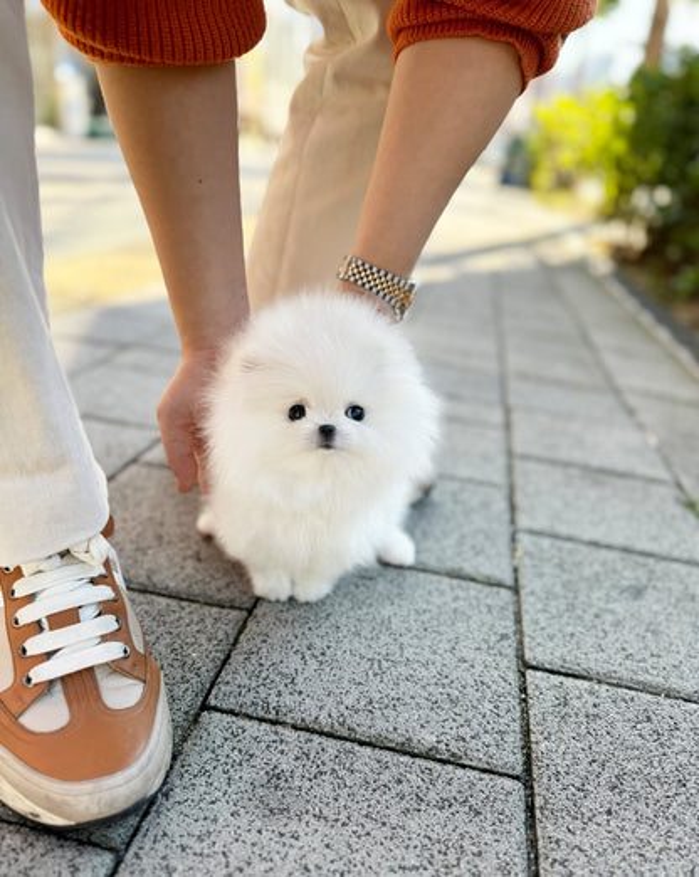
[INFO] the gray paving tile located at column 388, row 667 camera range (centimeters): 70.0
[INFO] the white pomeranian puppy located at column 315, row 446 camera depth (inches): 26.8
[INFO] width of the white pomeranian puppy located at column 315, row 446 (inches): 6.1
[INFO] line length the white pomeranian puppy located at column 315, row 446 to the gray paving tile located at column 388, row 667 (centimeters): 16.2
